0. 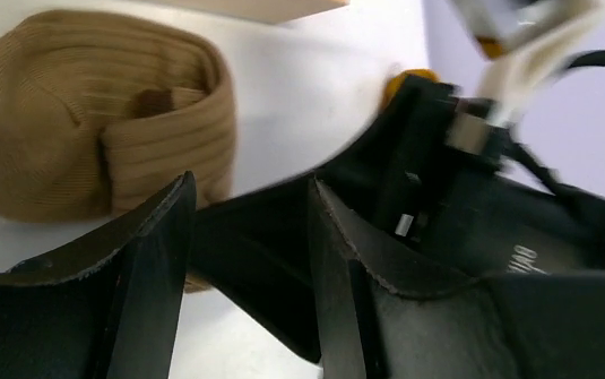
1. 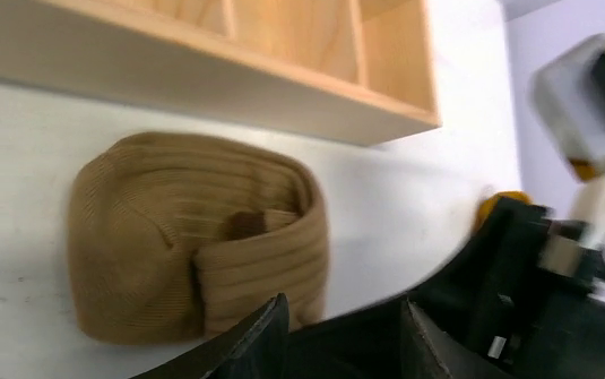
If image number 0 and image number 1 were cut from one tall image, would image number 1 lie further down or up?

up

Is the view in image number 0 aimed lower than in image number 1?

yes

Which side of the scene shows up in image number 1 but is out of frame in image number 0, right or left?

left

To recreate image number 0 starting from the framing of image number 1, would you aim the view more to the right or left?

right

